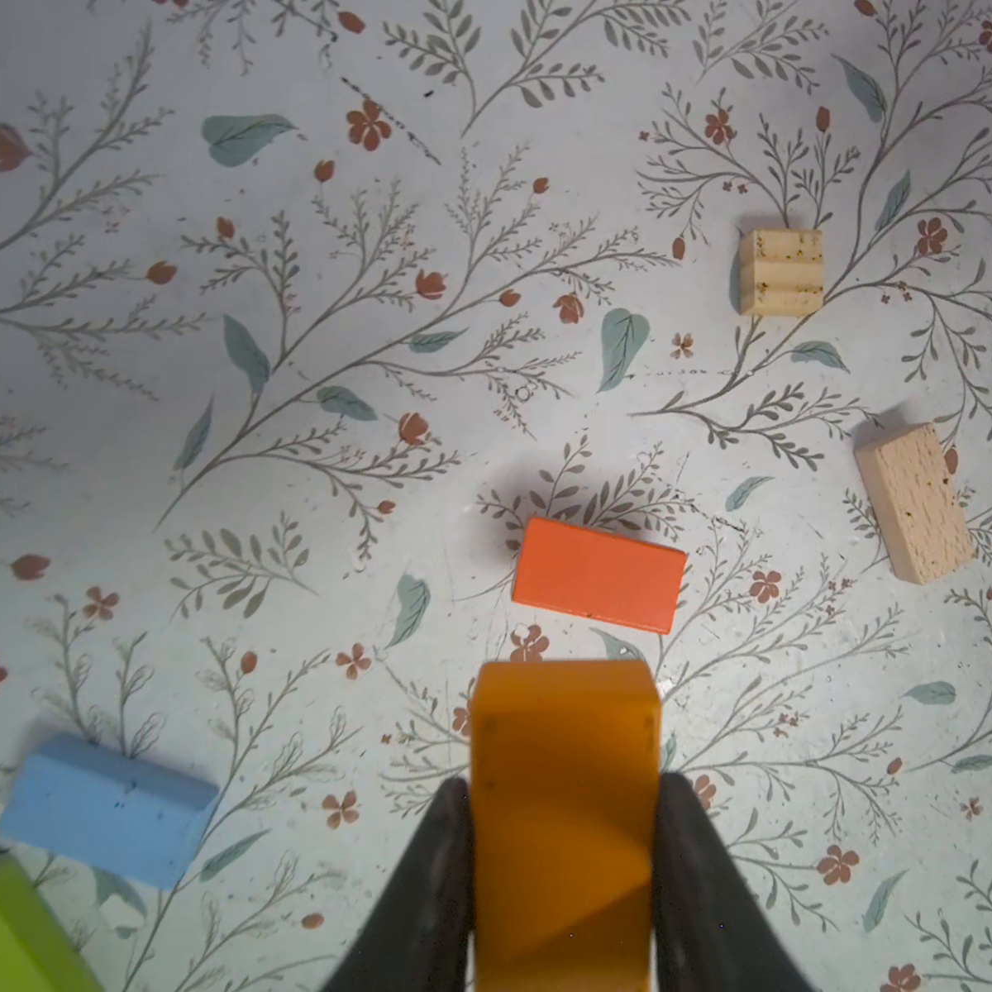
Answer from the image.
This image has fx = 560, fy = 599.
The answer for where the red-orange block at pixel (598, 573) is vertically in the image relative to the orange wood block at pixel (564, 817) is up.
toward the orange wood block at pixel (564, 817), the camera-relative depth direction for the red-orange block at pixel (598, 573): closer
